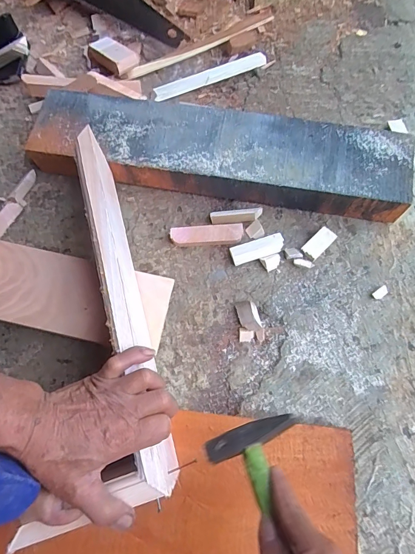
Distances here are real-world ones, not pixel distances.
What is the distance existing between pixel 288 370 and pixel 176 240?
9.85 inches

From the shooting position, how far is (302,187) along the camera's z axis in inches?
20.41

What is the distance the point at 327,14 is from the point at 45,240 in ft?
2.227

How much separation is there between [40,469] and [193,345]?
25.3cm

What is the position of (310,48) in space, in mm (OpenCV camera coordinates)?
(192, -423, 673)

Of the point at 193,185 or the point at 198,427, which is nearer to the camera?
the point at 198,427

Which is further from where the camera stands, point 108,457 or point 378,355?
point 378,355

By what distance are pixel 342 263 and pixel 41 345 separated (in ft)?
1.504

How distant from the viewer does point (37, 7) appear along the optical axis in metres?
0.714

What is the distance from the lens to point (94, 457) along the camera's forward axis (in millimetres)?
313

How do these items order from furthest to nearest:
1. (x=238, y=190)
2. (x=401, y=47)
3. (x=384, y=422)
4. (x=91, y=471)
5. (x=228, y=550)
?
(x=401, y=47) → (x=238, y=190) → (x=384, y=422) → (x=228, y=550) → (x=91, y=471)

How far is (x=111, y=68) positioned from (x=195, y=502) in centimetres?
68.7

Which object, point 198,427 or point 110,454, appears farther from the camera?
point 198,427

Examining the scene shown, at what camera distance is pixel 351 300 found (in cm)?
52.6

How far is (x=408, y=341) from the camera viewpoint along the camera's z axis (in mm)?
506

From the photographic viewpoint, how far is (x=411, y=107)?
0.624 meters

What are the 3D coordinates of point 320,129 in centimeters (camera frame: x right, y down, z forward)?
(17.0, -22.0, 54.2)

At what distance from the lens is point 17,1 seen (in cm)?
73.1

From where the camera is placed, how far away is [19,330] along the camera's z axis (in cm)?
53.1

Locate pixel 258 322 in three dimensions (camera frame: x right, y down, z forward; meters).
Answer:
(0.072, 0.065, 0.512)

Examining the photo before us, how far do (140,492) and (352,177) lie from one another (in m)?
0.471

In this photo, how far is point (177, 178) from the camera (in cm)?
55.4

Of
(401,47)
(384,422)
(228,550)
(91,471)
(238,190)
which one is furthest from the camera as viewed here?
(401,47)
